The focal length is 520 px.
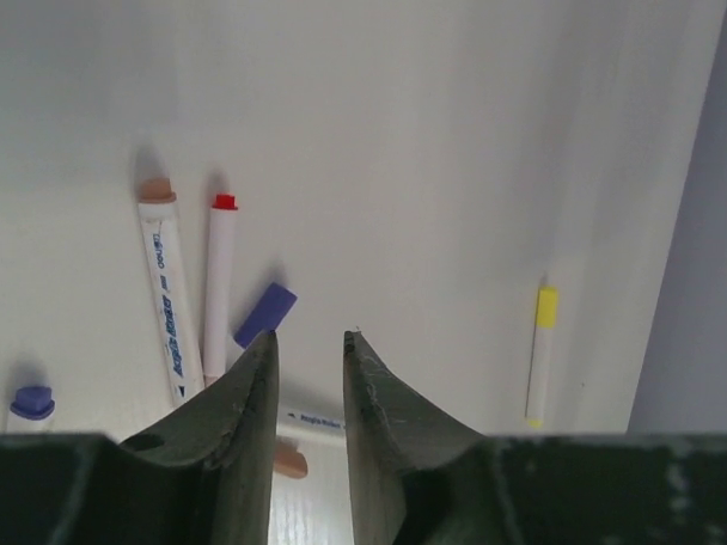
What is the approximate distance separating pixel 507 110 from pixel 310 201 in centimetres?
15.2

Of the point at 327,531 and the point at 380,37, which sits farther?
the point at 327,531

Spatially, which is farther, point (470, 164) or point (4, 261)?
point (470, 164)

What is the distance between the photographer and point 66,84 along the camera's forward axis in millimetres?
143

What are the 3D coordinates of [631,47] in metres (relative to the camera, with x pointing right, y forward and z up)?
(0.199, 0.402, 0.168)

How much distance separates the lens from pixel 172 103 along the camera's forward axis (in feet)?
0.548

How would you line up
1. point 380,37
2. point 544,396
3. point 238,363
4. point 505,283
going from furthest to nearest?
point 544,396
point 505,283
point 380,37
point 238,363

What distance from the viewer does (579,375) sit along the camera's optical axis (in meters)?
0.496

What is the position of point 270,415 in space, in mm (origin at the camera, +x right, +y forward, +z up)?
(-20, 111, -31)

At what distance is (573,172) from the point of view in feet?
1.265

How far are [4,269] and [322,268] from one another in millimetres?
126

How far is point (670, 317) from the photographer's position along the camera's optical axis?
2.165 ft

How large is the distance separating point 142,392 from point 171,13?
132mm

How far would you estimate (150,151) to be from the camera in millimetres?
166

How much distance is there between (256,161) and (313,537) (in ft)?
0.673

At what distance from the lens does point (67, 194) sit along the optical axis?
15.0 centimetres

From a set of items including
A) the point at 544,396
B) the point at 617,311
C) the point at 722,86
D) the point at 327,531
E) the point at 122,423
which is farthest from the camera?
the point at 722,86

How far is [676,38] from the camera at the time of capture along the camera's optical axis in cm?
45.7

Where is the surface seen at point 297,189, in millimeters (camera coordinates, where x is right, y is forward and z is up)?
(-28, 212, 34)

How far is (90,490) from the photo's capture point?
1.22 inches

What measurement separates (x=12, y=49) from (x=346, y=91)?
0.409 feet

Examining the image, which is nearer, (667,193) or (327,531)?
(327,531)

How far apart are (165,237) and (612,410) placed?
577mm
